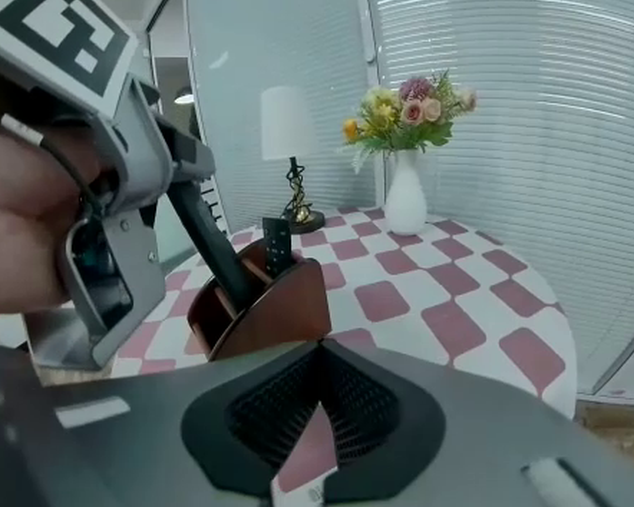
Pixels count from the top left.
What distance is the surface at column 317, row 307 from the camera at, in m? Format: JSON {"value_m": 0.253}
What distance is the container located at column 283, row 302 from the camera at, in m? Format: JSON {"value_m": 0.216}
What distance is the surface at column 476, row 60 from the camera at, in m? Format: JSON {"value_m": 0.337}
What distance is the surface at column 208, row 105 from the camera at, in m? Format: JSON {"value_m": 1.001}
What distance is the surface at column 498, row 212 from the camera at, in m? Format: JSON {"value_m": 0.489}
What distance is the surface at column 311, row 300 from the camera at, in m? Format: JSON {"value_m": 0.243}
